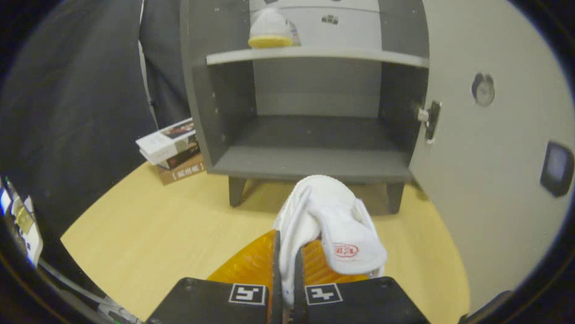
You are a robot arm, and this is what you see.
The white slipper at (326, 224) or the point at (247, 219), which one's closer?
The white slipper at (326, 224)
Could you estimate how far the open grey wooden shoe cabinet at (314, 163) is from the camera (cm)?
32.5 cm
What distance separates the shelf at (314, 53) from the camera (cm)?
22.0 cm
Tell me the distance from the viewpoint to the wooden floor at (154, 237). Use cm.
32.1 cm
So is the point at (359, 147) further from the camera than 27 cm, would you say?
Yes
